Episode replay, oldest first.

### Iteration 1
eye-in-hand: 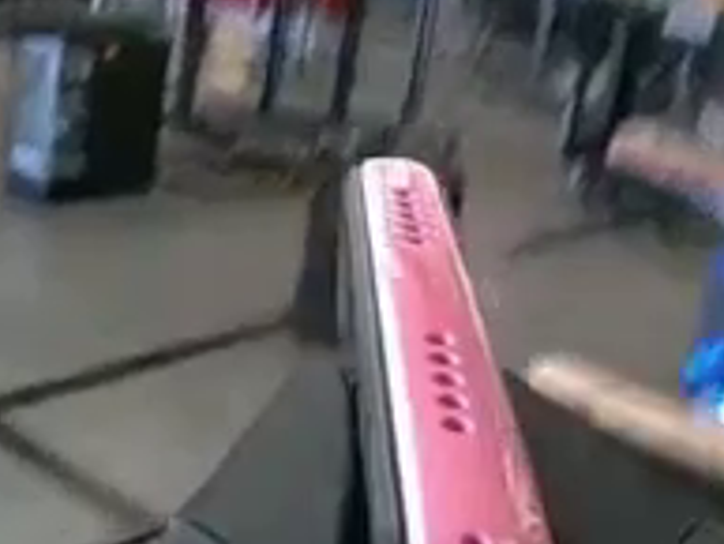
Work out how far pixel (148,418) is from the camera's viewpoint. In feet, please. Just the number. 8
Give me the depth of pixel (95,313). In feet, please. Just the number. 10
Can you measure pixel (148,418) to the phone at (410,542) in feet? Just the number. 8

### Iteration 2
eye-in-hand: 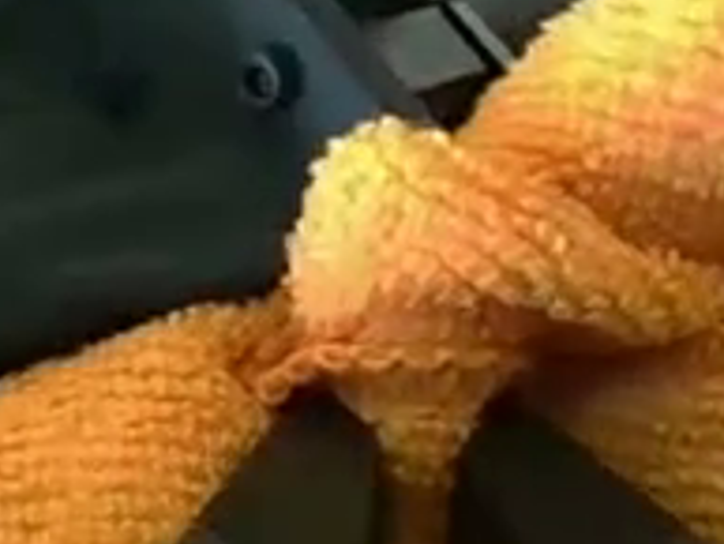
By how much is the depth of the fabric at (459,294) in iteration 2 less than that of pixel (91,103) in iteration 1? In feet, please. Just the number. 12
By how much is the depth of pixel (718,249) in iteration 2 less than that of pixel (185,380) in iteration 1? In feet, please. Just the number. 8
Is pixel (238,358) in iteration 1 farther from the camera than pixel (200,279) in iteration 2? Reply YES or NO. YES
